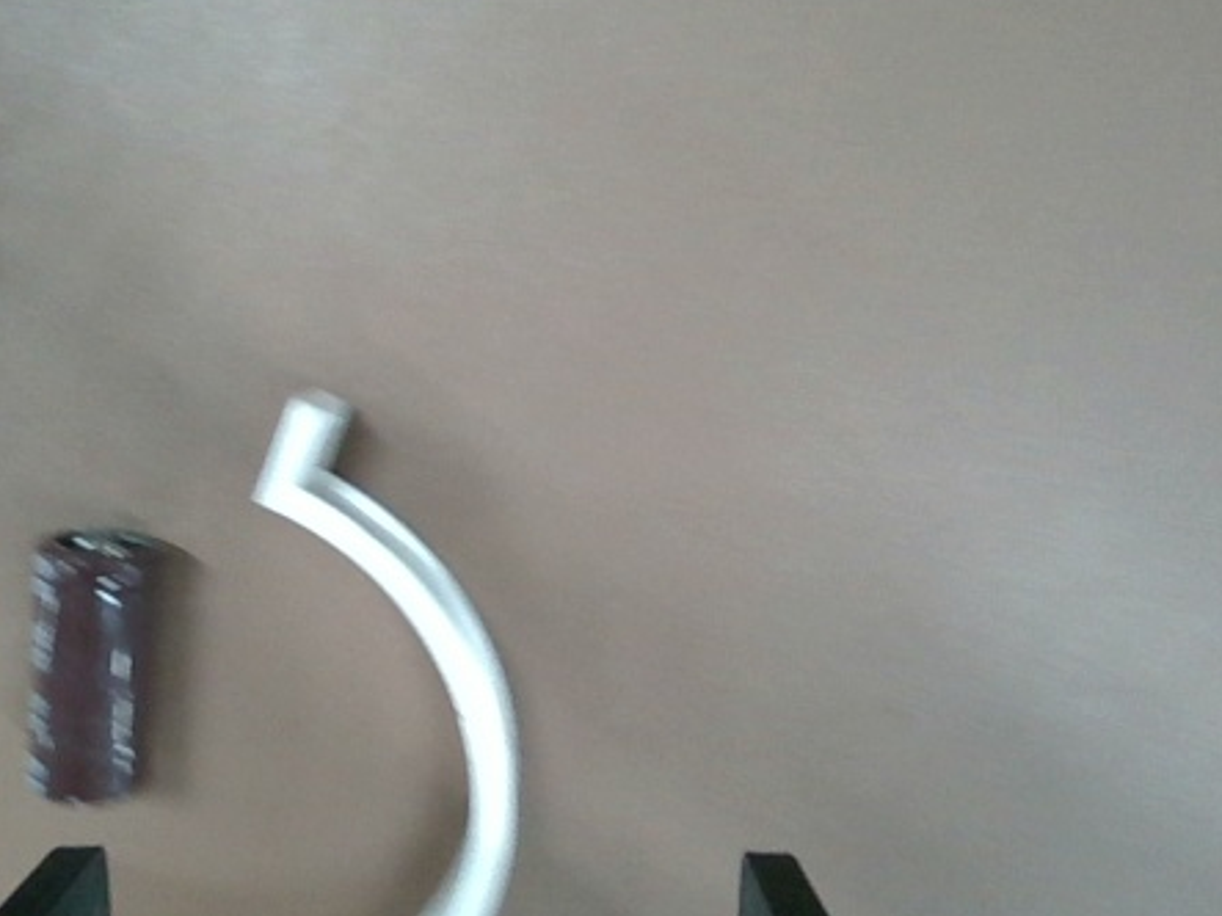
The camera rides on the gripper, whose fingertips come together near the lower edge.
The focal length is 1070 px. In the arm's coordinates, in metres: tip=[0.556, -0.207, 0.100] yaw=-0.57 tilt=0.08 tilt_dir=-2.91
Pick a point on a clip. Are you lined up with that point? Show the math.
Clip: pixel (489, 746)
Where the gripper would land: (466, 724)
Offset right in the image ~ 0.005 m
Offset up in the image ~ -0.005 m
Image right, in the arm's axes = (cos(yaw), sin(yaw)) = (cos(-0.57), sin(-0.57)) = (0.842, -0.540)
Image up, in the arm's axes = (-sin(yaw), cos(yaw)) = (0.540, 0.842)
Move = offset right * image right + offset up * image up = 0.005 * (0.842, -0.540) + (-0.005) * (0.540, 0.842) = (0.002, -0.007) m
Target = tip + move = (0.556, -0.207) + (0.002, -0.007) = (0.558, -0.214) m
Distance to move = sqrt(0.002**2 + (-0.007)**2) = 0.007 m
Lined up (within 0.02 m)? 0.007 < 0.02, so yes
